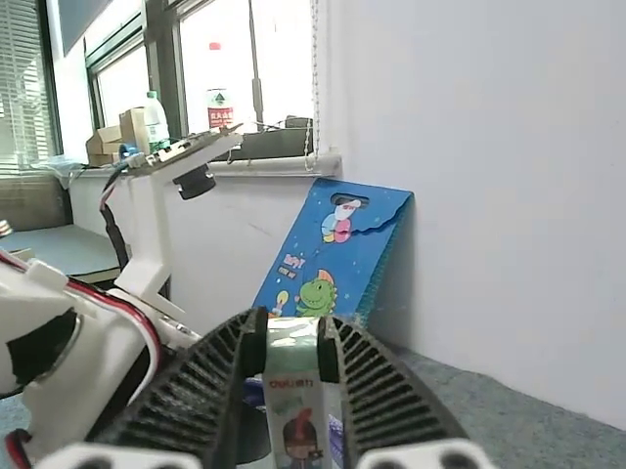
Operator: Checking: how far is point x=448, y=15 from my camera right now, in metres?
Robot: About 0.511 m.
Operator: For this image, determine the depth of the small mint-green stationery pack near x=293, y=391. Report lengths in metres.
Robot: 0.125 m or so.
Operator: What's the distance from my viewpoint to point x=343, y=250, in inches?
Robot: The depth is 23.8 in.
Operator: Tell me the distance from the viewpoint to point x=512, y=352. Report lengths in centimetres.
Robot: 50.5 cm from the camera.
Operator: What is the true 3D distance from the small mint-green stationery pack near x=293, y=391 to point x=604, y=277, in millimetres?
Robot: About 407 mm.
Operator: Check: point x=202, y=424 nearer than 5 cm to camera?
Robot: no
